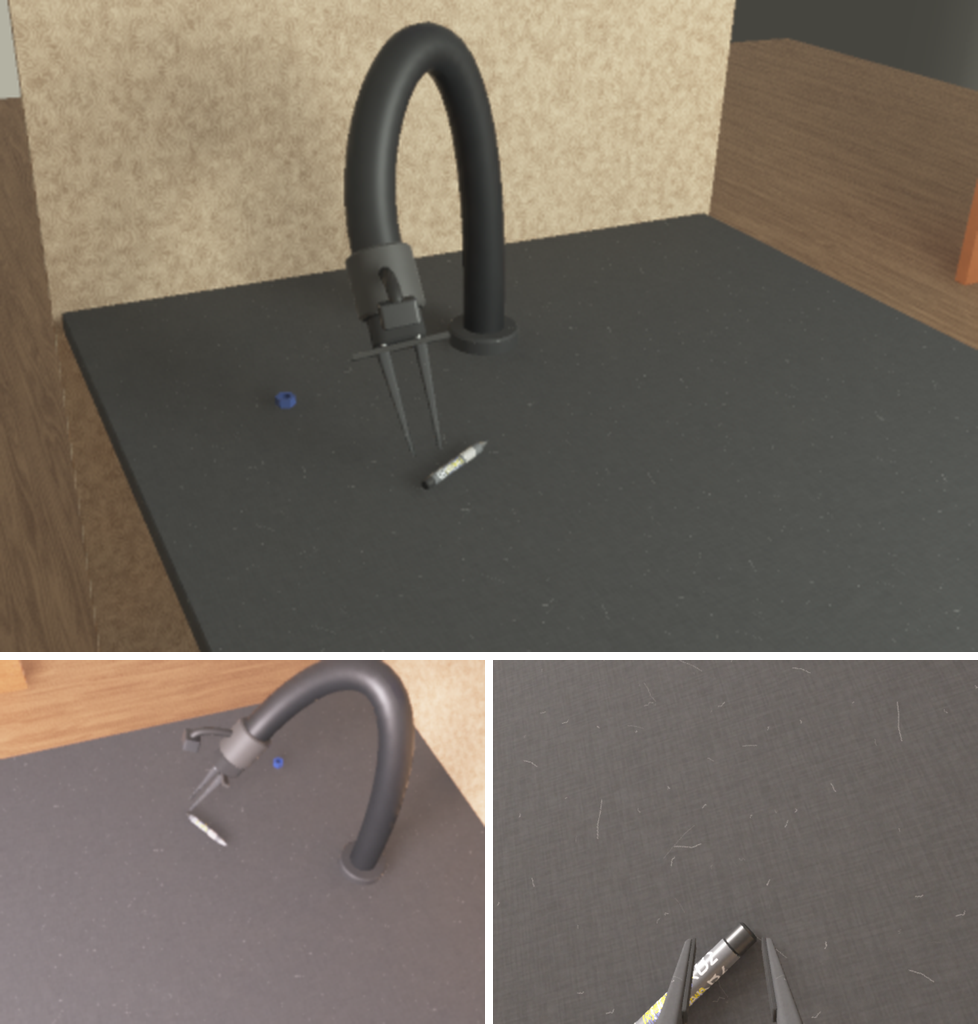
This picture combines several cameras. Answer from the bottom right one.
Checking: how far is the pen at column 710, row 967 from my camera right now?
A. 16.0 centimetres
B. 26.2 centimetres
A
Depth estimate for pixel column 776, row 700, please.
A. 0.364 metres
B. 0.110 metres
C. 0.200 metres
C
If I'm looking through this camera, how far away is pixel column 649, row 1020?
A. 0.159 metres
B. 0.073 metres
A
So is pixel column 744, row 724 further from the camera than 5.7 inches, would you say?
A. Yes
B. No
A
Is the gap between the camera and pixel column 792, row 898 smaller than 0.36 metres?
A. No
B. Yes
B
